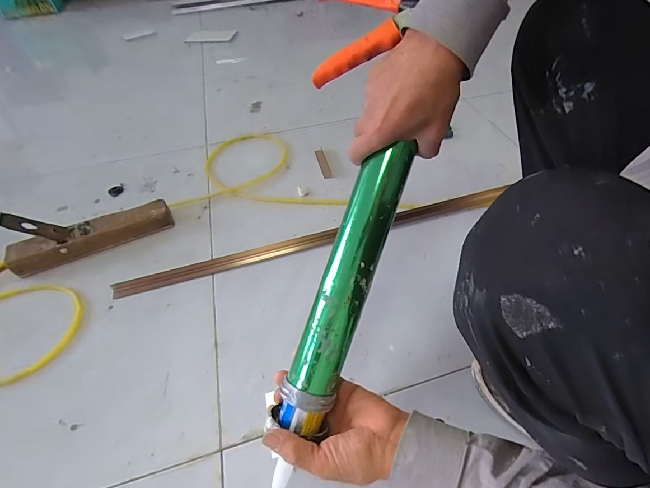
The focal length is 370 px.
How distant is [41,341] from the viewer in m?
0.63

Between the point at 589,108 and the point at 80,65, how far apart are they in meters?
1.69

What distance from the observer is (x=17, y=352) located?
0.62 meters

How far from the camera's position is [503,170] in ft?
2.77

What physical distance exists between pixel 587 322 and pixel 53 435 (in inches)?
25.30

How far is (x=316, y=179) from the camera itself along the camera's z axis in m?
0.88

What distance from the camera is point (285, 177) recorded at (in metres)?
0.87

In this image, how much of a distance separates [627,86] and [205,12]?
64.32 inches

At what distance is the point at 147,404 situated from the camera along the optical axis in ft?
1.82

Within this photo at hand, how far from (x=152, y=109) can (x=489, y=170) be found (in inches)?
54.03

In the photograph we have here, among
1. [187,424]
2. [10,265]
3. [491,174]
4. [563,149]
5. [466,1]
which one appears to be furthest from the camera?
[491,174]

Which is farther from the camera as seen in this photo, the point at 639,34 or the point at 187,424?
the point at 187,424

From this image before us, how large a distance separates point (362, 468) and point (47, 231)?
0.67 metres

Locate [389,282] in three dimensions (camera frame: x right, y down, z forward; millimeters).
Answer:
(120, 70, 656)

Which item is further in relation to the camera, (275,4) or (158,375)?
(275,4)

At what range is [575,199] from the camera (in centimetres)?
17.0

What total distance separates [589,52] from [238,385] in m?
0.60

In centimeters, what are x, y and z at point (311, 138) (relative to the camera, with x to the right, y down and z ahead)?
(-3.1, -28.1, 98.0)

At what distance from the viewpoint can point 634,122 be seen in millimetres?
332

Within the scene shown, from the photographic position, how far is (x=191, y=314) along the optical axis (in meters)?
0.65

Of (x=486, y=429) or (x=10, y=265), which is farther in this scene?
(x=10, y=265)

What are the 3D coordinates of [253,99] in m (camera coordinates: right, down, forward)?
(-0.210, -0.439, 1.136)

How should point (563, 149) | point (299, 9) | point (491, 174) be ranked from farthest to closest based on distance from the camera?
point (299, 9), point (491, 174), point (563, 149)
